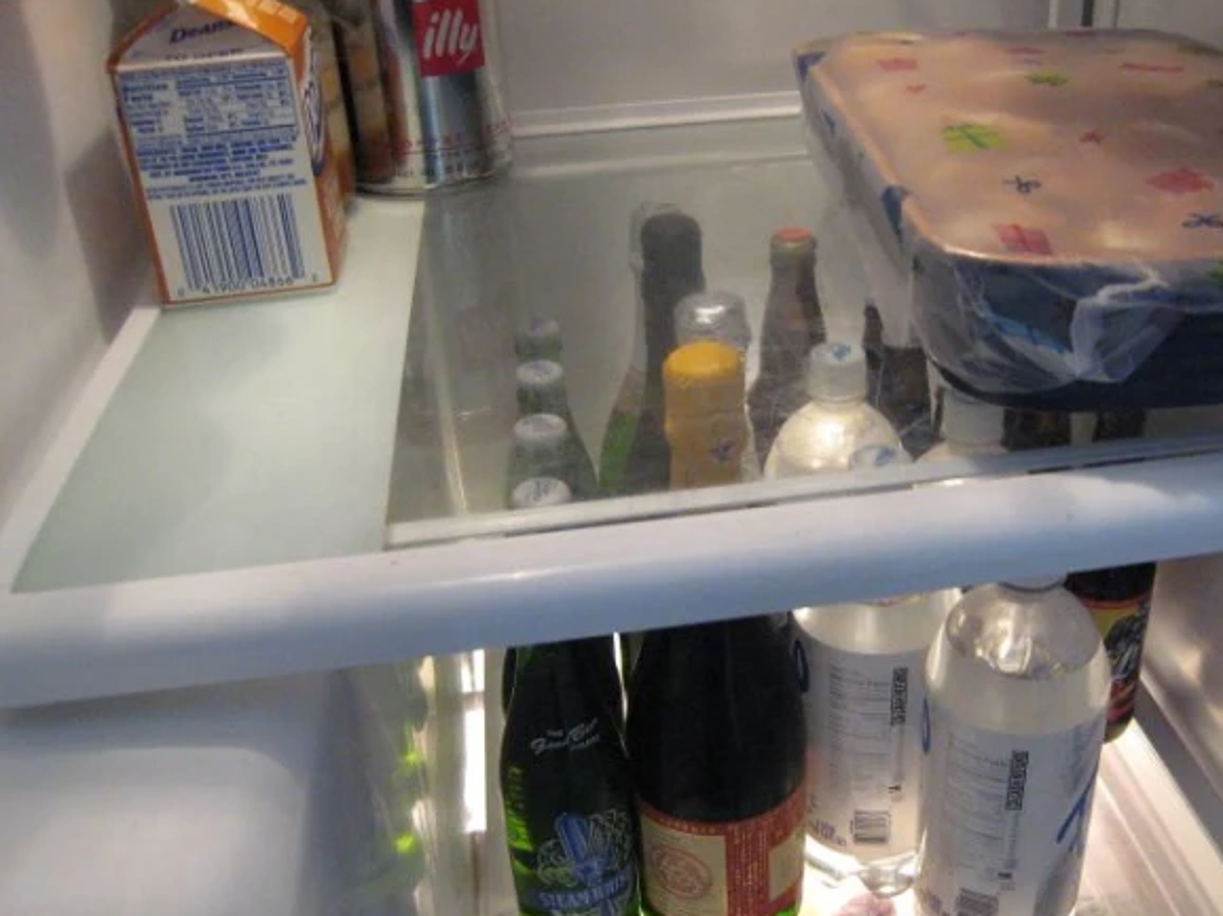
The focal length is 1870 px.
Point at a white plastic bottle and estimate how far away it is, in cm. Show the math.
Location: (866, 726)
Edges: (862, 878), (874, 447)
Apparent size = sqrt((874 - 862)^2 + (878 - 447)^2) = 431 px
True size ≈ 21.1 cm
Distance = focal length * true size / apparent size = 1870 * 21.1 / 431 = 91.5 cm
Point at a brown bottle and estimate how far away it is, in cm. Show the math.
Location: (1118, 593)
Edges: (1118, 411), (1122, 733)
Apparent size = sqrt((1122 - 1118)^2 + (733 - 411)^2) = 322 px
True size ≈ 16.6 cm
Distance = focal length * true size / apparent size = 1870 * 16.6 / 322 = 96.4 cm
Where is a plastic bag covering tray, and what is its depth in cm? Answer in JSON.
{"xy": [1150, 223], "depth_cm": 73.2}
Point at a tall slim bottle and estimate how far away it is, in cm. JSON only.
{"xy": [718, 726], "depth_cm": 90.5}
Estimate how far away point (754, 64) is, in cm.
108.9
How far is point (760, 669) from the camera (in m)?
0.91
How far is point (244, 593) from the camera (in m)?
0.66
